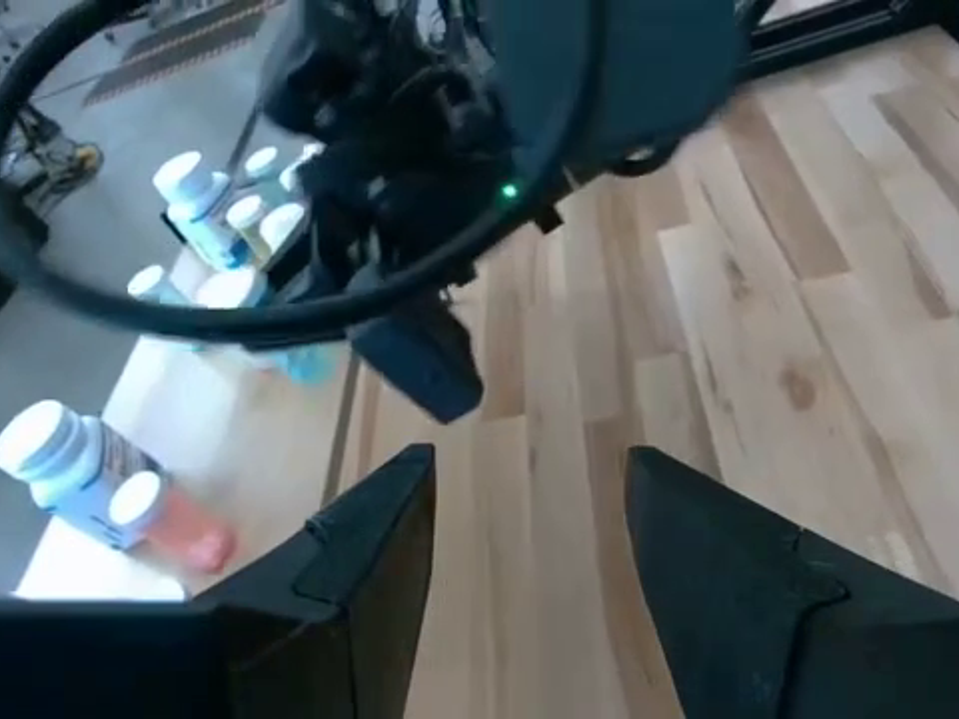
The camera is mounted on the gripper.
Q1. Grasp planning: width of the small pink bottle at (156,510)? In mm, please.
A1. 28

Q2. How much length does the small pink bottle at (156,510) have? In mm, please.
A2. 64

